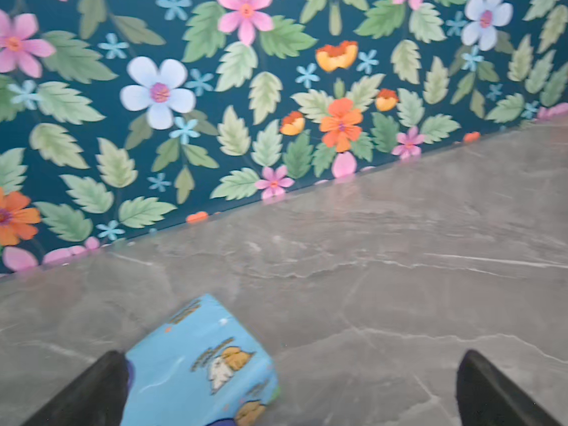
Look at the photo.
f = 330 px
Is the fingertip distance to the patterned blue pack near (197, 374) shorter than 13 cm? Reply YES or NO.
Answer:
NO
